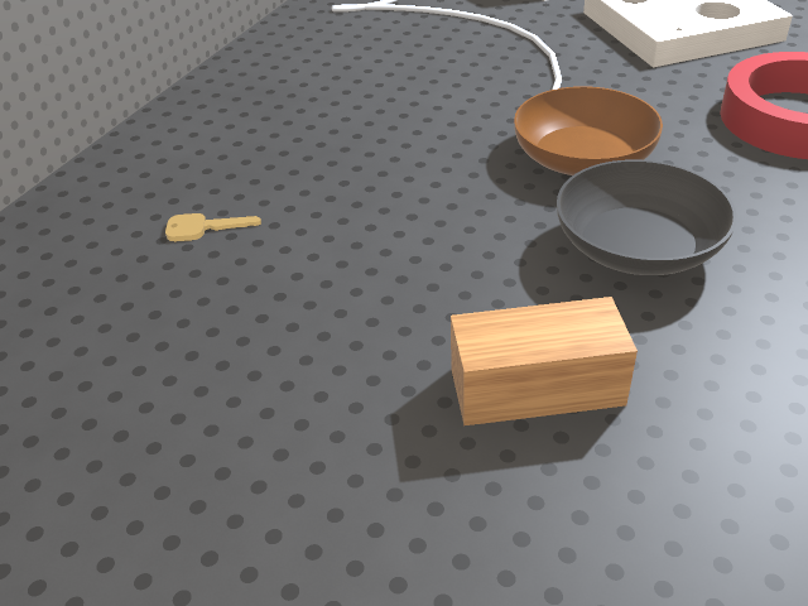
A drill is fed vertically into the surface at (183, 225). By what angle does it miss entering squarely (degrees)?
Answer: 1 degree
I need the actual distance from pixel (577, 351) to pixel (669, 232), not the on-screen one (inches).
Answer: 5 inches
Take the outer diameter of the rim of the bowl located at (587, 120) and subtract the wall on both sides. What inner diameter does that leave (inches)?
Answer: 3 inches
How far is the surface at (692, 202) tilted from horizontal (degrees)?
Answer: 50 degrees
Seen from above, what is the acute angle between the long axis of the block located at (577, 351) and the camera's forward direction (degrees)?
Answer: 86 degrees
